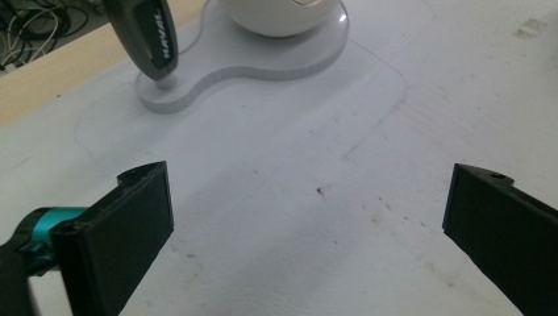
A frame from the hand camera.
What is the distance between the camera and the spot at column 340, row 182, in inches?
9.8 inches
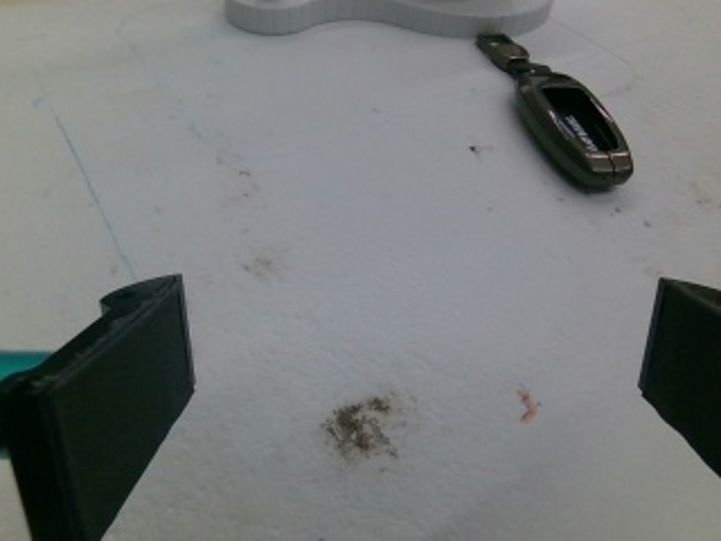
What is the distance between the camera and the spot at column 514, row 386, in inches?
6.5 inches
